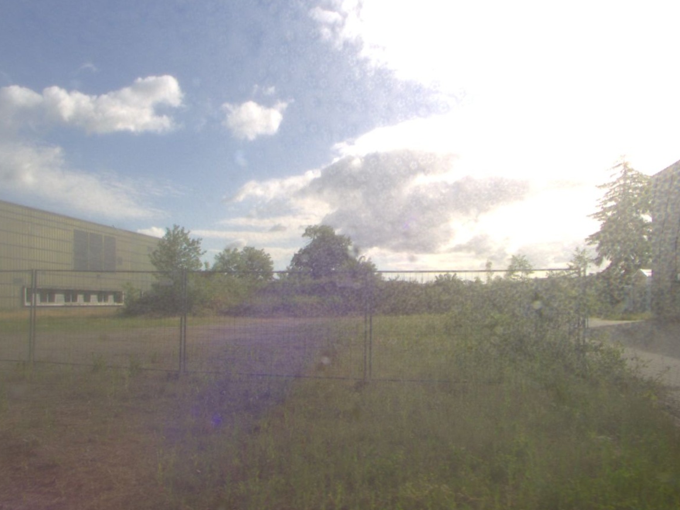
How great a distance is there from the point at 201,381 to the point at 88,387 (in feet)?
5.89

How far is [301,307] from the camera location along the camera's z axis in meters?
56.4

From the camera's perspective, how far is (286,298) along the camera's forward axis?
2326 inches

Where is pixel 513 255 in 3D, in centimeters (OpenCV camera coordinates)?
(389, 4, 1324)

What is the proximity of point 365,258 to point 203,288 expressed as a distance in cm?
3289

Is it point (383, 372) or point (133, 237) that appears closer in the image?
point (383, 372)

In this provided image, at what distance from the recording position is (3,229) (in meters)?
51.3

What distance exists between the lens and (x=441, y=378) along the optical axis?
10141mm

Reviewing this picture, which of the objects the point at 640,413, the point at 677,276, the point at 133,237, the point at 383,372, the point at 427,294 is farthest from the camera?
the point at 133,237

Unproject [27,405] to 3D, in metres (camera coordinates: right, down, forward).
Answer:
(-4.31, 1.99, 7.58)

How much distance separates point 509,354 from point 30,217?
180 ft

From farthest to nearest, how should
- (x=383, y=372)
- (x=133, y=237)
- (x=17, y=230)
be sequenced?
(x=133, y=237) > (x=17, y=230) > (x=383, y=372)

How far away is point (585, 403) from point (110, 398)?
6483mm

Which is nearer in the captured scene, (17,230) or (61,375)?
(61,375)

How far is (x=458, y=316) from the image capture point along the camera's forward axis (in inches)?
1264

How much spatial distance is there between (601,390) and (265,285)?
204ft

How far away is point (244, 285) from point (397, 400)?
59641 millimetres

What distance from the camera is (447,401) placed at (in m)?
7.72

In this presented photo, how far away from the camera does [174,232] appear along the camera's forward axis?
5123cm

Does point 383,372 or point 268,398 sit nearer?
point 268,398

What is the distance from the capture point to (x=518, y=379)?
9707mm

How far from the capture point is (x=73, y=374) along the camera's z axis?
972cm

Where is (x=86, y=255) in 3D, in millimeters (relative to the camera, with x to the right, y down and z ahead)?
(-28695, 57, 63644)
